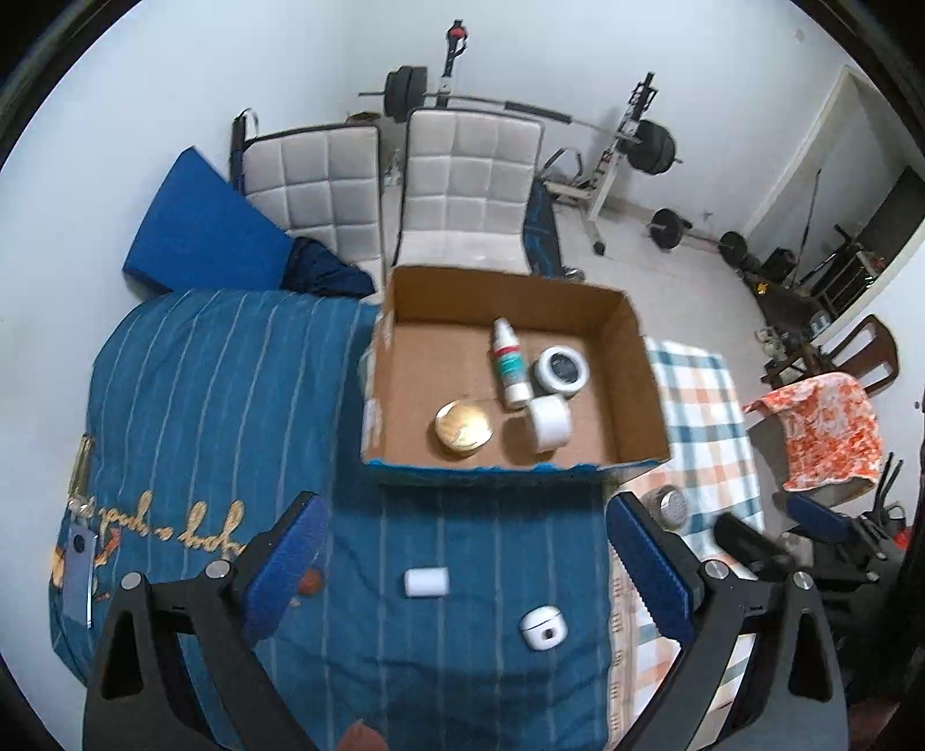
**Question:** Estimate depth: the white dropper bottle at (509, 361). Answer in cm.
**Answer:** 47.2 cm

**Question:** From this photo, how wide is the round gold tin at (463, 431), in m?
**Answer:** 0.065 m

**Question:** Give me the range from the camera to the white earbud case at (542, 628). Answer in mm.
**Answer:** 333 mm

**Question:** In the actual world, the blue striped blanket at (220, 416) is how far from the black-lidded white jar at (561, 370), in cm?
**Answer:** 46.7 cm

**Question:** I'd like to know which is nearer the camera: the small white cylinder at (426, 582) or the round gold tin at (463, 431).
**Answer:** the small white cylinder

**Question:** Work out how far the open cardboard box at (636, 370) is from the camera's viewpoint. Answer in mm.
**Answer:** 436 mm

